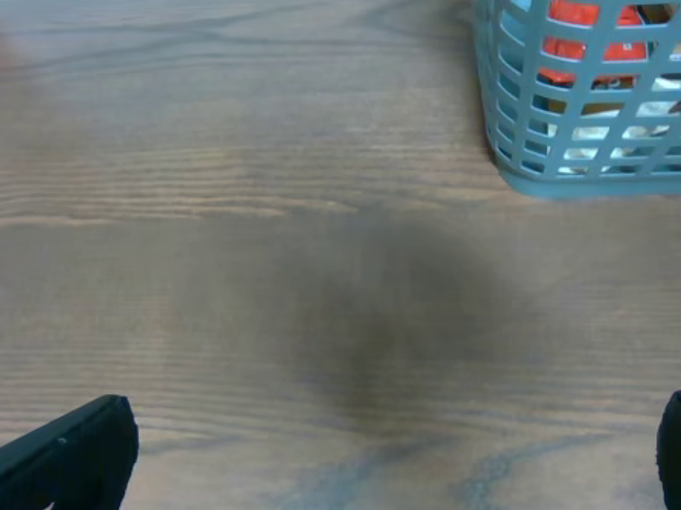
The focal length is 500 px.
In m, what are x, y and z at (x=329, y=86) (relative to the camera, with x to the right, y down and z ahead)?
(-0.010, -0.170, 0.498)

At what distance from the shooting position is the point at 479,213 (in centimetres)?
40.3

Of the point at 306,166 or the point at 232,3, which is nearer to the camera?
the point at 306,166

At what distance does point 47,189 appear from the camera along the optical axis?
0.481 metres

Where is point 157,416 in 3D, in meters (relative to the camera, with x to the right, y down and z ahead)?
(-0.130, 0.116, 0.362)

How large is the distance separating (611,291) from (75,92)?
1.839 feet

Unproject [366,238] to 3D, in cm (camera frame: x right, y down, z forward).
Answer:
(2.2, -1.4, 40.7)

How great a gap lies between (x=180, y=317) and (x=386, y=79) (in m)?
0.298

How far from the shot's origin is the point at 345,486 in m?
0.322

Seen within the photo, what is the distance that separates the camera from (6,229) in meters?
0.465

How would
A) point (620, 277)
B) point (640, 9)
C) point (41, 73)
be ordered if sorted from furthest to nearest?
point (41, 73)
point (620, 277)
point (640, 9)

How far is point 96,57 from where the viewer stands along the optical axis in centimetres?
57.0

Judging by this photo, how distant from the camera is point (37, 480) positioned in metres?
0.074

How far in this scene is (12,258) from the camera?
1.470 feet

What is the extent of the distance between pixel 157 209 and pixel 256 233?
0.326ft

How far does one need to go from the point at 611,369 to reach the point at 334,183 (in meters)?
0.262

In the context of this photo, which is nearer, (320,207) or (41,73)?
(320,207)

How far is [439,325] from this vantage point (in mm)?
364

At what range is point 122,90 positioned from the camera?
0.537 meters

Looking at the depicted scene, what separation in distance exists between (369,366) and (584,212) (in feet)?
0.701

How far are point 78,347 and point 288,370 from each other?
0.171 metres

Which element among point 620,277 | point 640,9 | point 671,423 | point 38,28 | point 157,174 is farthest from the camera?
point 38,28

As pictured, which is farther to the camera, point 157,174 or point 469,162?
point 157,174
